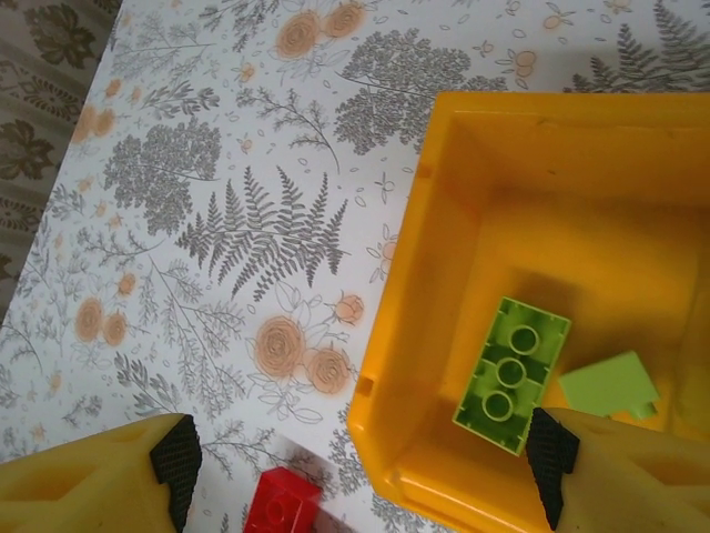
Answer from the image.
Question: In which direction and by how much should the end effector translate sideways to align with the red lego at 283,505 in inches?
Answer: left: 1.7 inches

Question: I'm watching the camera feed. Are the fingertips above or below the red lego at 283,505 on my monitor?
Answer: above

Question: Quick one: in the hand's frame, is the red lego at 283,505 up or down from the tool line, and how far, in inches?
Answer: down: 5.9 inches

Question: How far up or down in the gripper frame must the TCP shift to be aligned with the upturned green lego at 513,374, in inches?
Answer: down: 2.1 inches

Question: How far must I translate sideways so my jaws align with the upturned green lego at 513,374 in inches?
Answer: right: 2.7 inches

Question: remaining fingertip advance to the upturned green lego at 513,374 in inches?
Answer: approximately 3.3 inches

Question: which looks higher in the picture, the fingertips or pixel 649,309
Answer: pixel 649,309

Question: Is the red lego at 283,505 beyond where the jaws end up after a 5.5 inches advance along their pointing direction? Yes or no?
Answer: no

